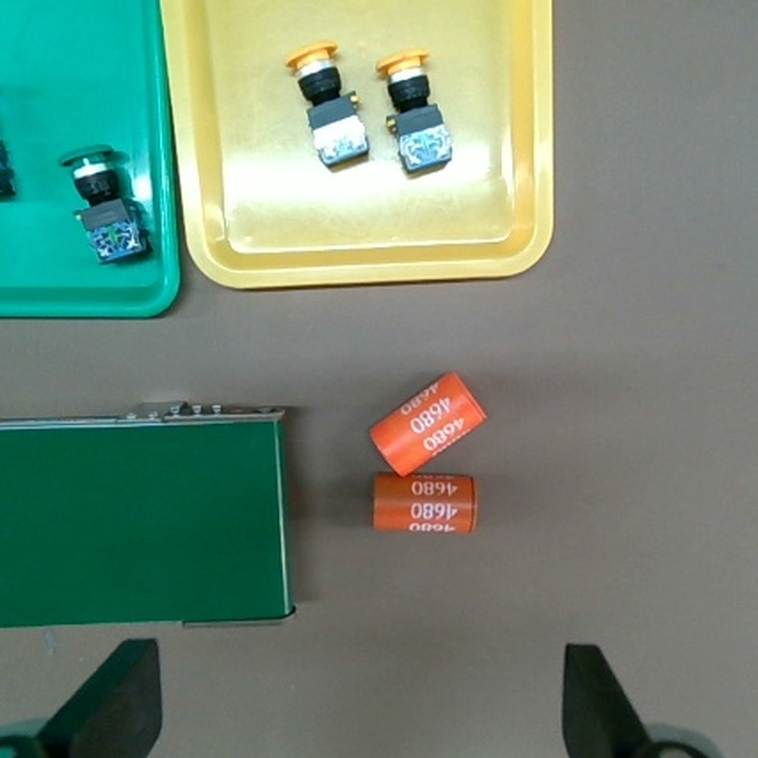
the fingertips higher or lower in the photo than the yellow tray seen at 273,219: lower
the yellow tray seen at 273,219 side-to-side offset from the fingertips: left by 9 cm
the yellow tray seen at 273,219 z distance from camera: 52 cm
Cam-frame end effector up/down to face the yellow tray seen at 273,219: up
